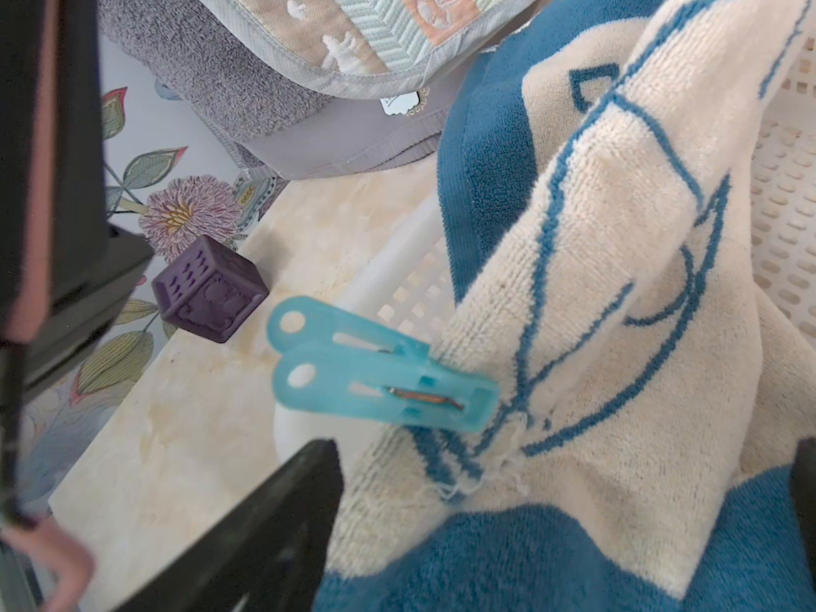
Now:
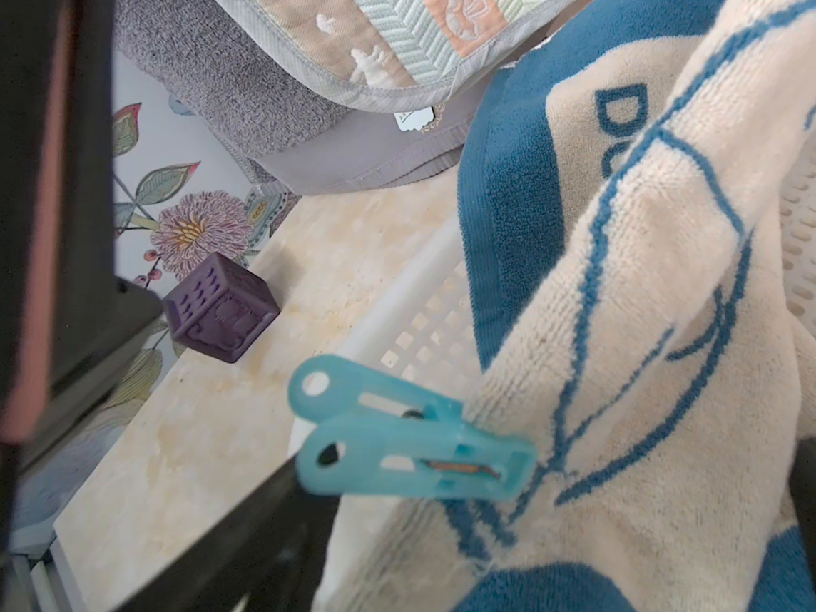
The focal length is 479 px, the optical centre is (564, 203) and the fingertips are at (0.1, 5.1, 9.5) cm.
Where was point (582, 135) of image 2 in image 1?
[557, 114]
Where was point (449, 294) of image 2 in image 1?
[430, 270]
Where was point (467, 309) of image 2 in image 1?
[447, 284]
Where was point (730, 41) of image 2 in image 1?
[680, 11]
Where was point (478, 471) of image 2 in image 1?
[443, 402]
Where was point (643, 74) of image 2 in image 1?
[615, 54]
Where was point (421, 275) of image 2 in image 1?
[402, 250]
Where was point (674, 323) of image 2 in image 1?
[633, 279]
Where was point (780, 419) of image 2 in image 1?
[742, 381]
